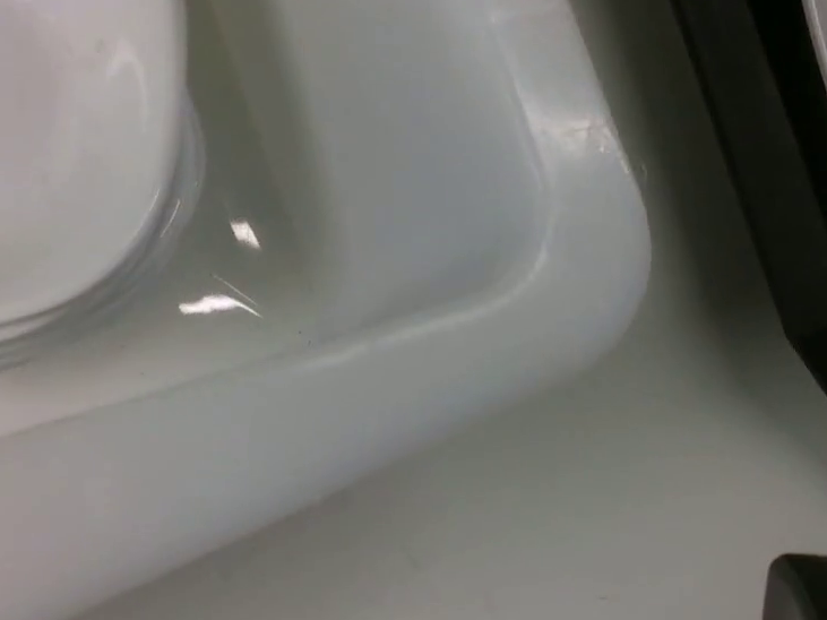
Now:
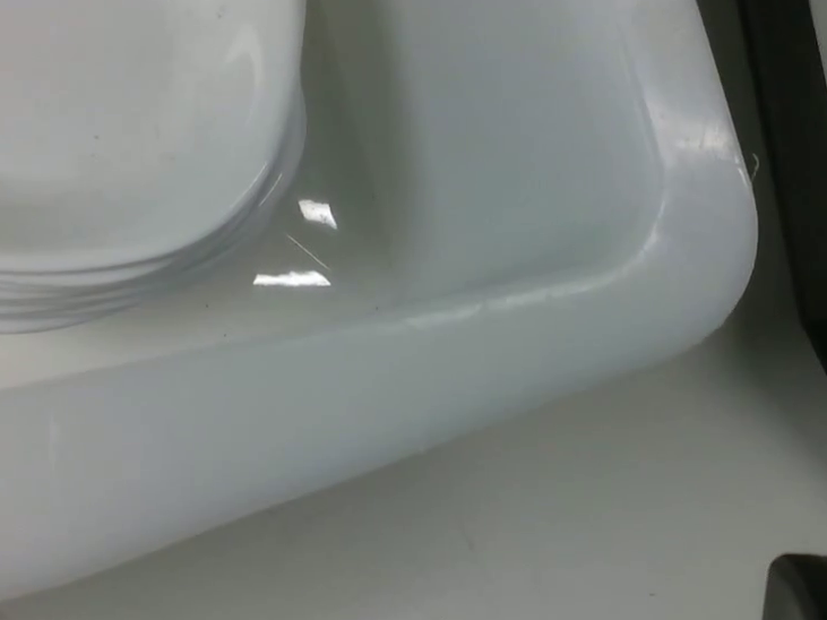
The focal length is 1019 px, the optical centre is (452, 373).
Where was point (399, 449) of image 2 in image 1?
[291, 503]
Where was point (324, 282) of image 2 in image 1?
[245, 309]
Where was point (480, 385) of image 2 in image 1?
[371, 427]
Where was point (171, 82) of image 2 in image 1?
[54, 121]
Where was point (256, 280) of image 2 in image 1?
[179, 308]
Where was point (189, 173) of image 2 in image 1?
[77, 217]
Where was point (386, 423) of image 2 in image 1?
[274, 477]
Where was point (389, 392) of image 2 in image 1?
[275, 444]
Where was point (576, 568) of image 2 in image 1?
[527, 575]
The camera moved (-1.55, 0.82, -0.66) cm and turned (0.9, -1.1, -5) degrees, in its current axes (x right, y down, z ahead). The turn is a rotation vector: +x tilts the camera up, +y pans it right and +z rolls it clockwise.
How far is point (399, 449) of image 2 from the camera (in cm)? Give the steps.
Match in image 1: (291, 503)
Lens distortion: small
With the camera's turn undone = (291, 503) rotated by (-0.9, 1.1, 5) degrees = (299, 505)
Disparity in x = 299 - 399 = -100 px
Pixels from centre = 299 - 452 = -153 px
Depth = (focal length * move right - pixels from centre * move ahead) / disparity = (1019 * (-1.55) - (-153) * (-0.66)) / (-100) = (-1579.45 - 100.98) / (-100) = -1680.43 / (-100) = 16.8 cm
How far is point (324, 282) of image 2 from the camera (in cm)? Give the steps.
Match in image 1: (245, 309)
Lens distortion: small
With the camera's turn undone = (245, 309) rotated by (-0.9, 1.1, 5) degrees = (271, 308)
Disparity in x = 271 - 324 = -53 px
Pixels from centre = 271 - 452 = -181 px
Depth = (focal length * move right - pixels from centre * move ahead) / disparity = (1019 * (-1.55) - (-181) * (-0.66)) / (-53) = (-1579.45 - 119.46) / (-53) = -1698.91 / (-53) = 32.1 cm
